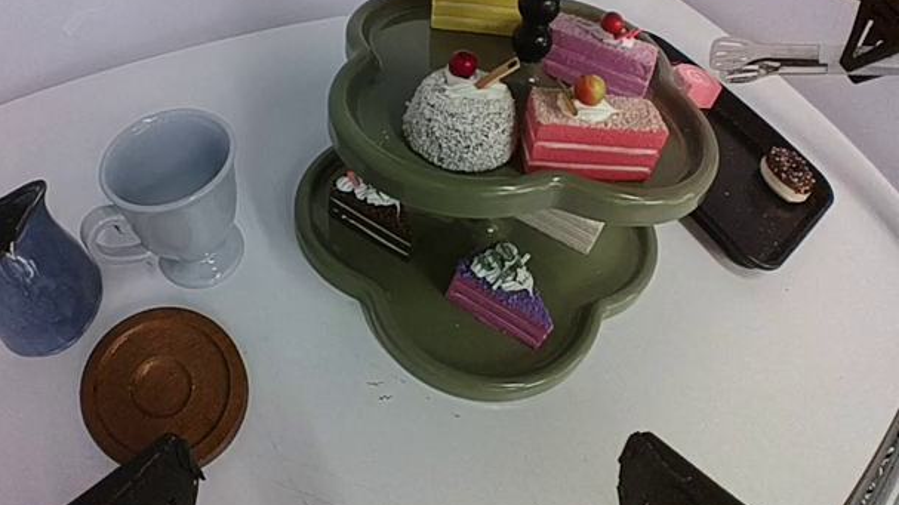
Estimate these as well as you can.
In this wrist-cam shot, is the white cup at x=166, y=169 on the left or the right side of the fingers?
left
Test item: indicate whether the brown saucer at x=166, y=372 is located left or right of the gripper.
left
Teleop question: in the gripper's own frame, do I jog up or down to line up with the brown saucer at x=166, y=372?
down
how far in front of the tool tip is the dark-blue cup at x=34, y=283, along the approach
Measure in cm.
14.3
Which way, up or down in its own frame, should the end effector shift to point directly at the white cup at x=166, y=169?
down
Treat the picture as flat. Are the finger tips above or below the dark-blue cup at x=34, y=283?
Below.
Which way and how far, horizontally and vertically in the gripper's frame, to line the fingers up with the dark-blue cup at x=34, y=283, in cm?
left by 23.3, down by 6.0
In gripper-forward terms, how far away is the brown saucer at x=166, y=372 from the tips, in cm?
14.3
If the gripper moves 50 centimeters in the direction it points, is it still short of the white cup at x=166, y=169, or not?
No.
